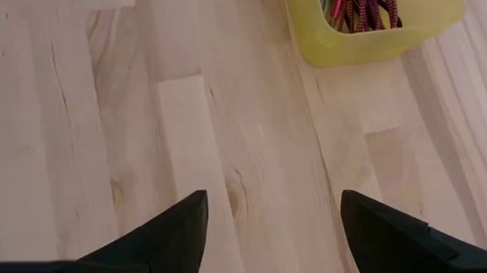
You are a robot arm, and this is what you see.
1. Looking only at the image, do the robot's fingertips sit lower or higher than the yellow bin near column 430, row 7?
lower
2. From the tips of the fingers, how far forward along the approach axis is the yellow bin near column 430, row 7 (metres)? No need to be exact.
0.18 meters
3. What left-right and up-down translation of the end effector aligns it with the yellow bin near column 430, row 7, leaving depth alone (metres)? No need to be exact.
right 0.15 meters; up 0.09 meters
